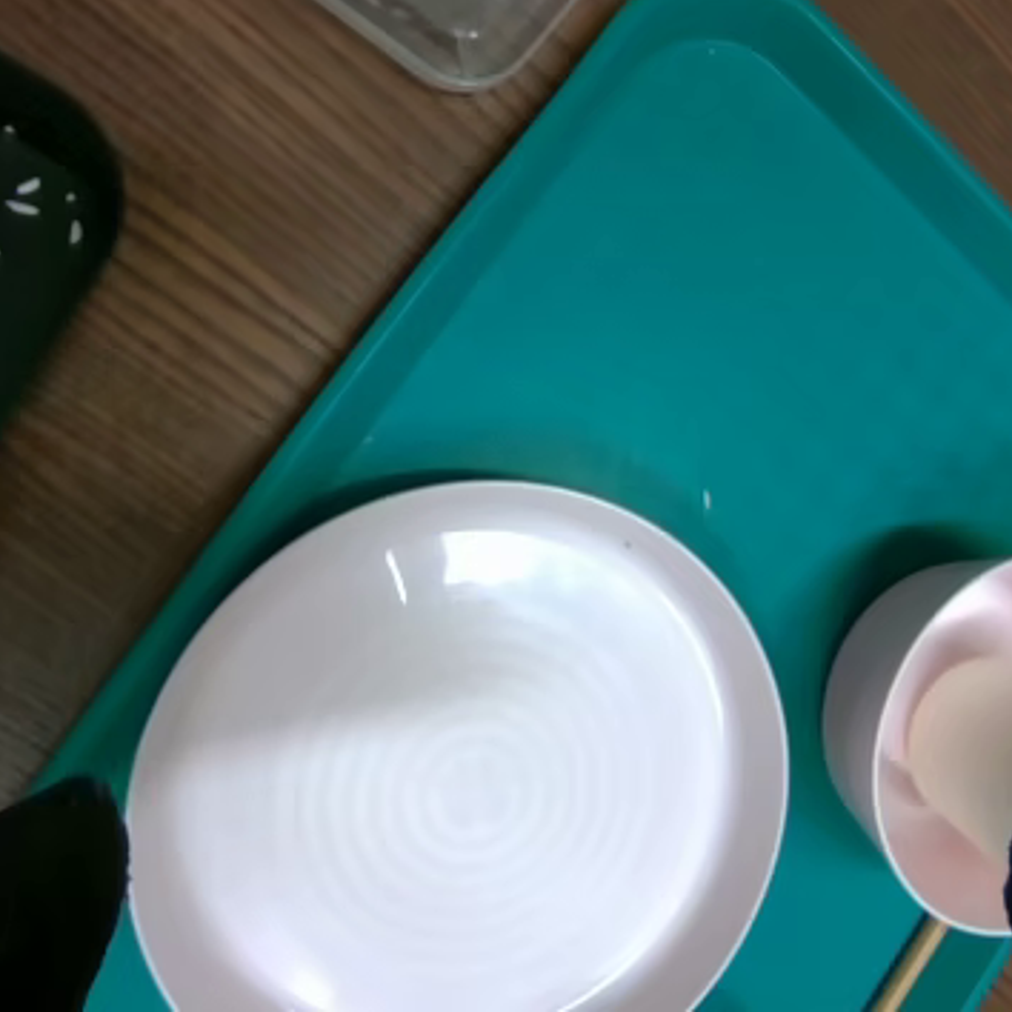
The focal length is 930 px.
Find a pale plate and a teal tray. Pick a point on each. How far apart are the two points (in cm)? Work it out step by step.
Pale plate: pixel (458, 784), depth ~ 27.0 cm
Teal tray: pixel (736, 327), depth ~ 29.2 cm
Difference in the image plane ~ 16.1 cm
Depth difference = 29.2 - 27.0 = 2.2 cm
Total distance = sqrt(difference in the image plane**2 + depth difference**2) = sqrt(16.1**2 + 2.2**2) = 16.2 cm
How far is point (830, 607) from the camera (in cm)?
31.1
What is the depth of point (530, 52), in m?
0.257
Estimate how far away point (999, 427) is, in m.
0.325
